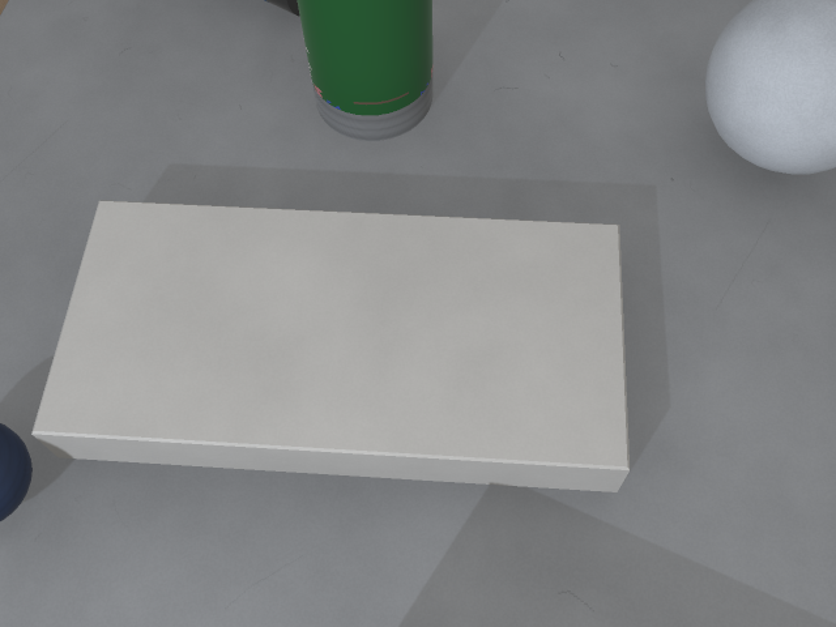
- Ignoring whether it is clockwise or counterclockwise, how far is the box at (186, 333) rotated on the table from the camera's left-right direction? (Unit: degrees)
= 4
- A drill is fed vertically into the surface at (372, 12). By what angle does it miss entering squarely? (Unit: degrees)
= 90
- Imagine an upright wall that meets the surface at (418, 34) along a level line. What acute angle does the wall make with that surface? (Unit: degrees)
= 0
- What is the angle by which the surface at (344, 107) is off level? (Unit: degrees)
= 89
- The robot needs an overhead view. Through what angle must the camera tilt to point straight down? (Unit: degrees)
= 28
